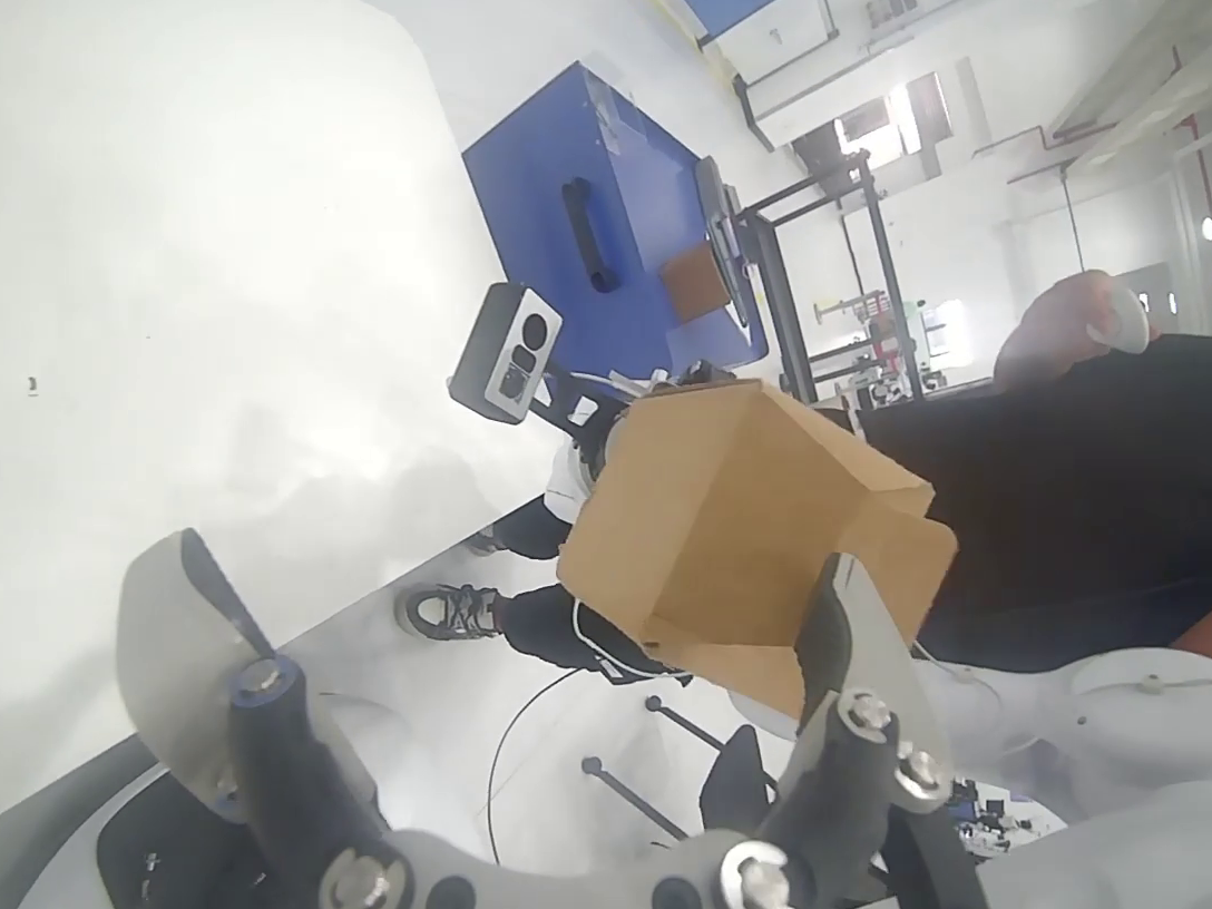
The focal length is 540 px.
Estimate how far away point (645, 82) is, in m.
3.299
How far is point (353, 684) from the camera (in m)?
1.121
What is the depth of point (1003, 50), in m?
4.571
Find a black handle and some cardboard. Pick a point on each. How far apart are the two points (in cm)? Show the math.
Black handle: at (604, 279), depth ≈ 68.3 cm
Cardboard: at (693, 279), depth ≈ 75.7 cm
Gap across the image ≈ 13.8 cm
Depth gap = 75.7 - 68.3 = 7.4 cm
Distance = √(gap across the image² + depth gap²) = √(13.8² + 7.4²) = 15.7 cm
